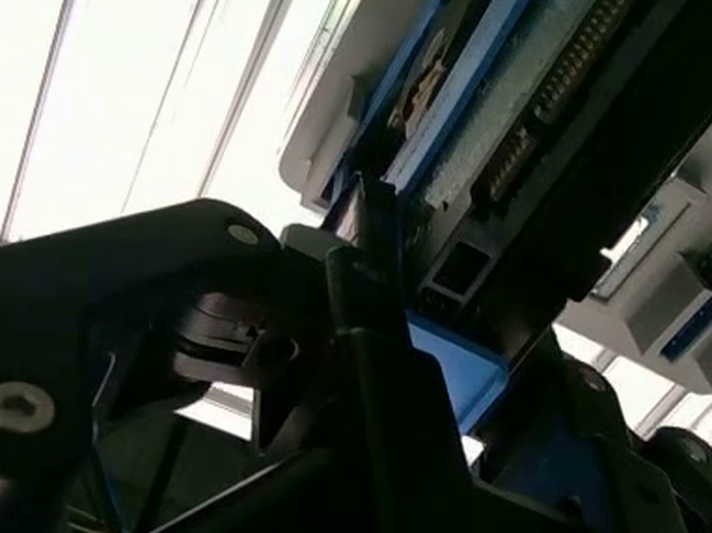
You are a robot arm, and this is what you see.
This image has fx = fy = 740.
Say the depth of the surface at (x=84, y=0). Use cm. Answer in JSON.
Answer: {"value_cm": 25.2}
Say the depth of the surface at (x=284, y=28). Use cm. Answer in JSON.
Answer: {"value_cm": 25.3}
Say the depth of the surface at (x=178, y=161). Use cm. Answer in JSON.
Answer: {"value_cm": 27.9}
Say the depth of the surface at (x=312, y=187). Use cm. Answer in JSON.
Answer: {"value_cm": 26.0}
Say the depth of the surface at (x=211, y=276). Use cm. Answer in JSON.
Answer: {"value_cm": 9.9}
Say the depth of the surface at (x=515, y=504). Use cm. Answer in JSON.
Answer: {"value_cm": 8.7}
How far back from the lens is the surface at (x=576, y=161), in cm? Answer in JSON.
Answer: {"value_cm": 10.8}
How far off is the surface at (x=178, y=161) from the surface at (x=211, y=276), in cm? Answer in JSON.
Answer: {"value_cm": 19.0}
